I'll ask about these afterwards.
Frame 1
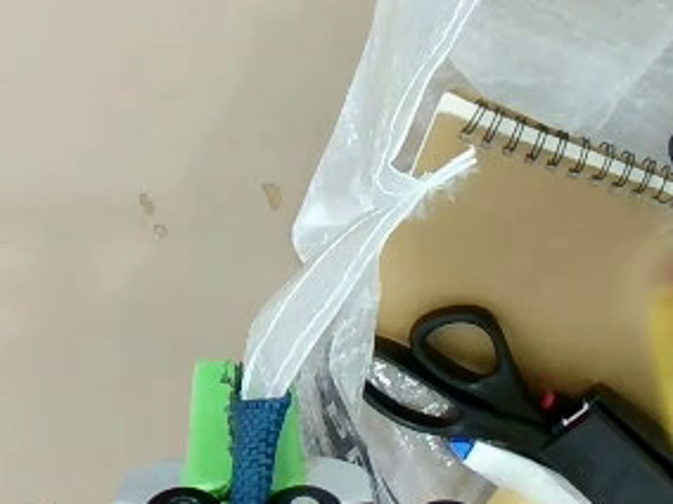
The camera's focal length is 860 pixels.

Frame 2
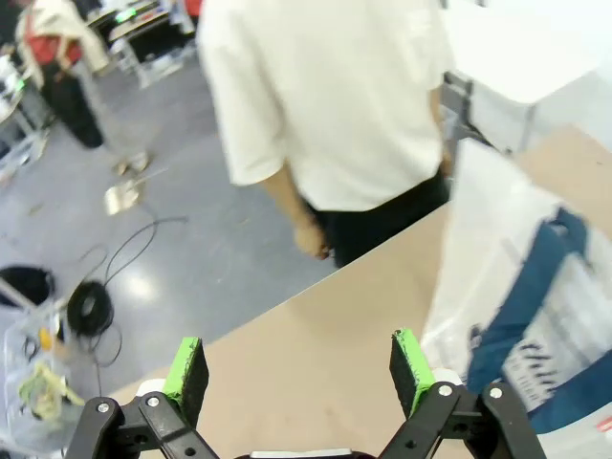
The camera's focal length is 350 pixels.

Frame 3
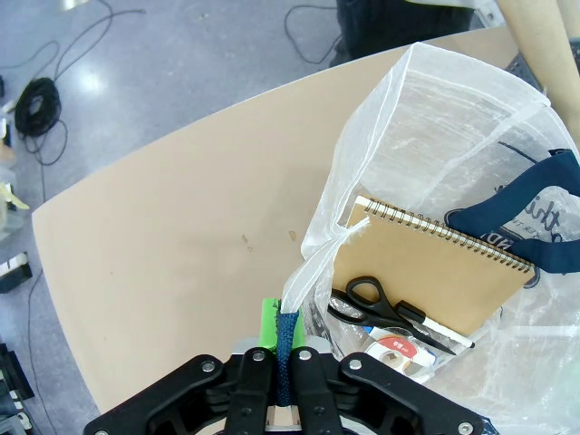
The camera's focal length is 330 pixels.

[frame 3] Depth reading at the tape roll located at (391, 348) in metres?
0.306 metres
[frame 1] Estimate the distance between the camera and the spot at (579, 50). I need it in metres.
0.357 metres
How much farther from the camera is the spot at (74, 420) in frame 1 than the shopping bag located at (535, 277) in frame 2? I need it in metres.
0.153 metres
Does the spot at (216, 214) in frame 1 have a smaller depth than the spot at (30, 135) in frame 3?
yes
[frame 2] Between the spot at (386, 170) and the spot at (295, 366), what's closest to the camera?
the spot at (295, 366)
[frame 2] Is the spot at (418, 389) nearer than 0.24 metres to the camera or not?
yes
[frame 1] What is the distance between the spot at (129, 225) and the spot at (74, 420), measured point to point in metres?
0.095 metres
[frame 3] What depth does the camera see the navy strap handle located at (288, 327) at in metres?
0.126 metres
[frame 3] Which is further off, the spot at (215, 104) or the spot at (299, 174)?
the spot at (215, 104)
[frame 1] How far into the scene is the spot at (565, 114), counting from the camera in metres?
0.375 metres
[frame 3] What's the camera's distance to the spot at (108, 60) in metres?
1.403 metres
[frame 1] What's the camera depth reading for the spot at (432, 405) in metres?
0.352 metres
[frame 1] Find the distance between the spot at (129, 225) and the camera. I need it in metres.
0.386 metres
